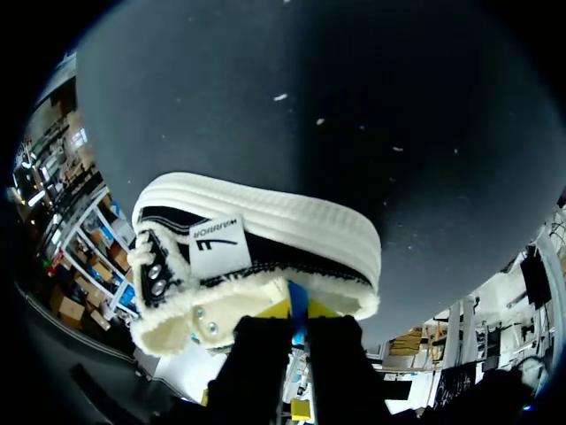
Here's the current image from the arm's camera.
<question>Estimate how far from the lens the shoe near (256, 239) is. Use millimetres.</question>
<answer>Around 101 mm.</answer>
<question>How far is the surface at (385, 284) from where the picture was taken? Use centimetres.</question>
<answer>Somewhere near 15.5 cm.</answer>
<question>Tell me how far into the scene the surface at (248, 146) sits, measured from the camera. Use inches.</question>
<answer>Roughly 4.0 in from the viewpoint.</answer>
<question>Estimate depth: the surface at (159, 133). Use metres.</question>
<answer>Its depth is about 0.110 m.</answer>
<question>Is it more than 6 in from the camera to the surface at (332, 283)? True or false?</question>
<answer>false</answer>
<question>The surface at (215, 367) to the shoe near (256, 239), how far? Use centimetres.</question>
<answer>Somewhere around 375.1 cm.</answer>
